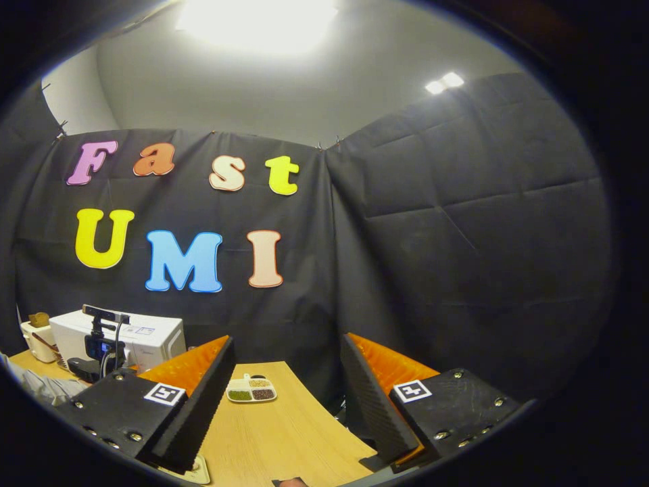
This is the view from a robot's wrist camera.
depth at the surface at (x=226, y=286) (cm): 85.7
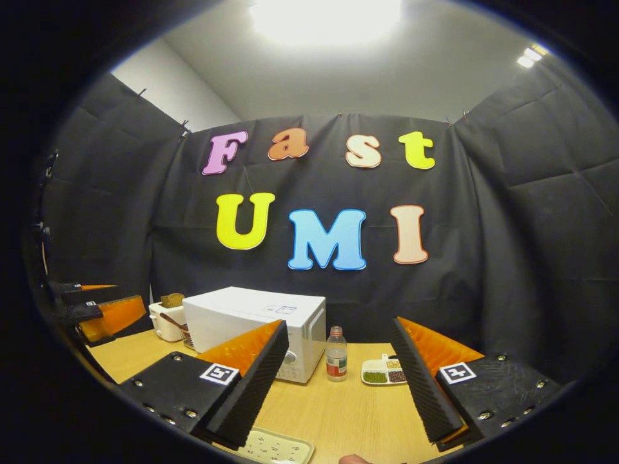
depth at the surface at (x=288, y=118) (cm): 106.9
